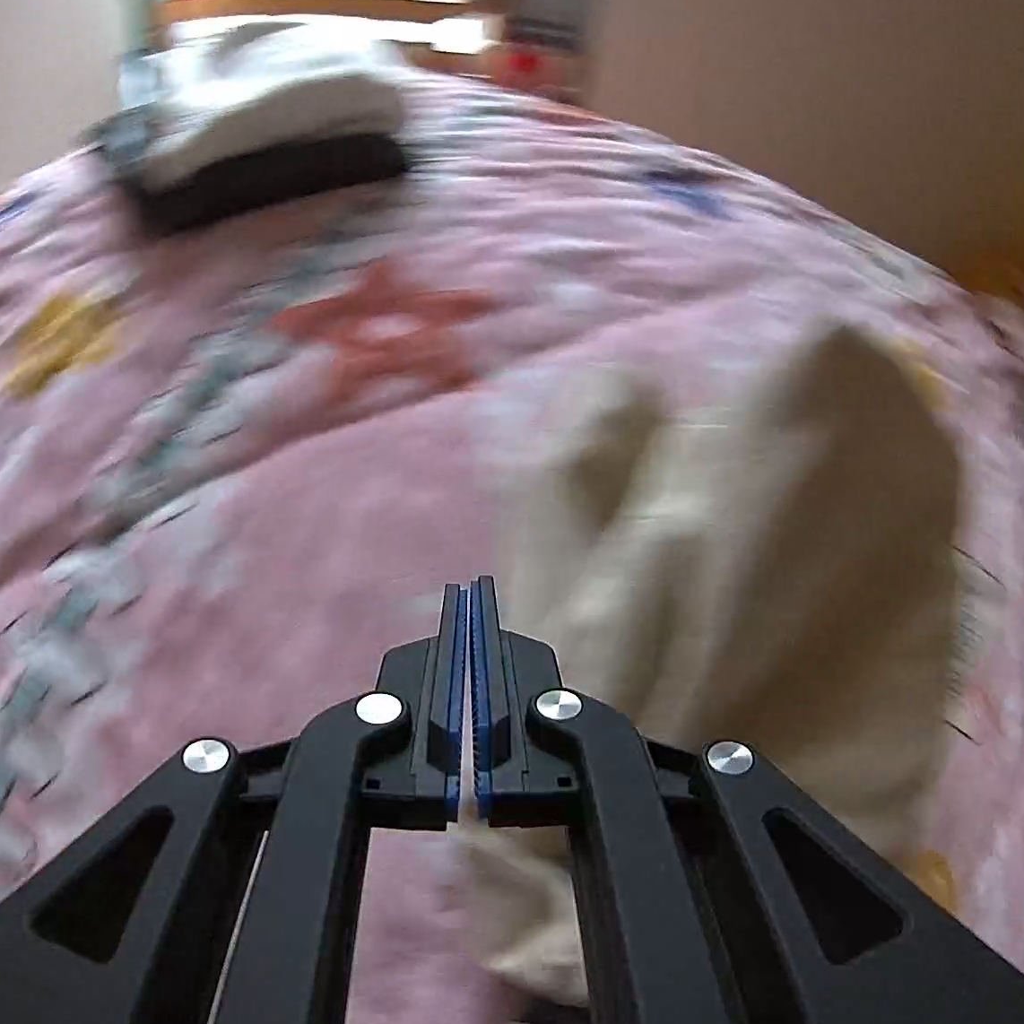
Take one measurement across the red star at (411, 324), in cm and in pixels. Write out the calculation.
Physical size ≈ 13.7 cm
Edges: (298, 339), (474, 317)
Apparent size = √((474 − 298)² + (339 − 317)²) = 177 px
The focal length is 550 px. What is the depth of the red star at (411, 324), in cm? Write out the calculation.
Distance from the camera = focal length × physical size / apparent size = 550 × 13.7 / 177 = 42.6 cm
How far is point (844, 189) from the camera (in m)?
1.094
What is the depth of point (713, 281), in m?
0.498
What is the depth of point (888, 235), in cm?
111.0
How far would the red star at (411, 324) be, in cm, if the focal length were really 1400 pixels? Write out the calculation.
Distance from the camera = focal length × physical size / apparent size = 1400 × 13.7 / 177 = 108.4 cm
